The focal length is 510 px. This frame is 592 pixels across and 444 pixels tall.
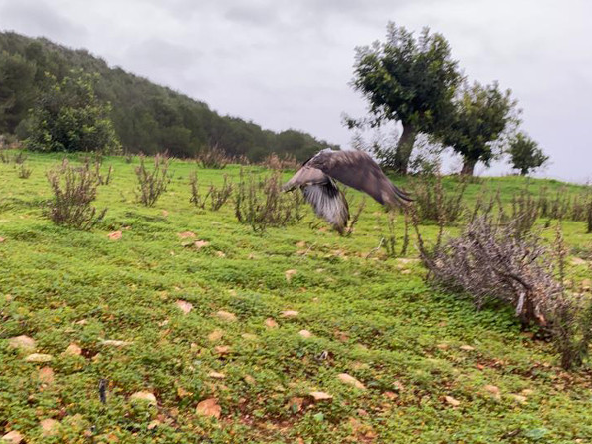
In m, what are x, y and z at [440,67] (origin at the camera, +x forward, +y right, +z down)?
(16.65, 4.71, -5.04)

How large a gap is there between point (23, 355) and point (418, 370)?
2499 mm

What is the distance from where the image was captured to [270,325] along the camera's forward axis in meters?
3.97

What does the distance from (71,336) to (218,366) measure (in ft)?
3.25

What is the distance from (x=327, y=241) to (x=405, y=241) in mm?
1134

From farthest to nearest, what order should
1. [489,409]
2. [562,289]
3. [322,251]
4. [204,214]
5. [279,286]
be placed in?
1. [204,214]
2. [322,251]
3. [279,286]
4. [562,289]
5. [489,409]

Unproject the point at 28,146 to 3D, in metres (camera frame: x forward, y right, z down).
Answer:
(19.64, -10.32, -2.93)

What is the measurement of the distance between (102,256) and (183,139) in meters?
43.2

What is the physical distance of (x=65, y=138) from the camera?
787 inches

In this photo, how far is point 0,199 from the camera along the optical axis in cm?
757

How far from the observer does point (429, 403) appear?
10.2 ft

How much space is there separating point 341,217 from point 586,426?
2662 millimetres

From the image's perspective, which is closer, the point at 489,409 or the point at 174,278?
the point at 489,409

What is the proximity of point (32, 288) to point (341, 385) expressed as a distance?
98.3 inches

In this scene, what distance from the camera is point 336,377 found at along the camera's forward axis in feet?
10.8

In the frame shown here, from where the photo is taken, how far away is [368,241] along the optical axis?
7.03m

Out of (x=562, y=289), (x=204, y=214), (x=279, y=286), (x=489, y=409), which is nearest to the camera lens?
(x=489, y=409)

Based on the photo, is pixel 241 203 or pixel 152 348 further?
pixel 241 203

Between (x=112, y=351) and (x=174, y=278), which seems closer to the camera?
(x=112, y=351)

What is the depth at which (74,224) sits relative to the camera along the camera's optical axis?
237 inches

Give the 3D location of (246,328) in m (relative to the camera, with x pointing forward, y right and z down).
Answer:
(3.84, -0.37, 0.80)

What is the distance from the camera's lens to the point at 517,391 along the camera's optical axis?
3288 mm

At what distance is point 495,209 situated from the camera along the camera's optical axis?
10496 millimetres
